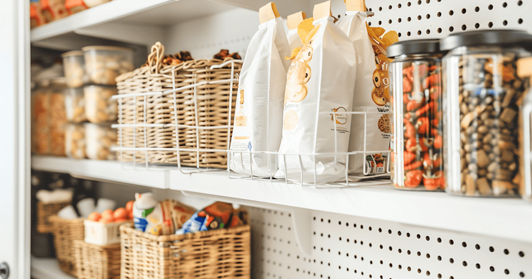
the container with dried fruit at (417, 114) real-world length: 0.241 m
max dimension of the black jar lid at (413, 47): 0.085 m
